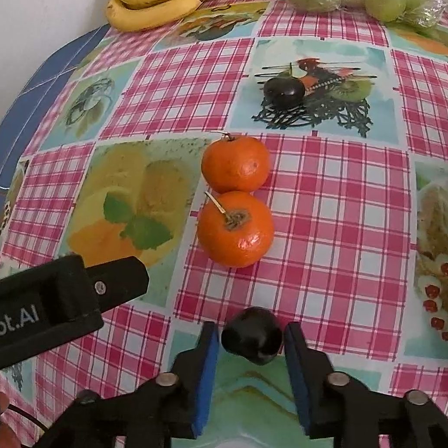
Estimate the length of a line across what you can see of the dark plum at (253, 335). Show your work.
True size ~ 2.4 cm
Edge pixels: (244, 357), (265, 309)
Size in pixels = sqrt((265 - 244)**2 + (357 - 309)**2) = 52 px
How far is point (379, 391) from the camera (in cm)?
11.1
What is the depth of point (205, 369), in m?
0.09
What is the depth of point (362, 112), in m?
0.15
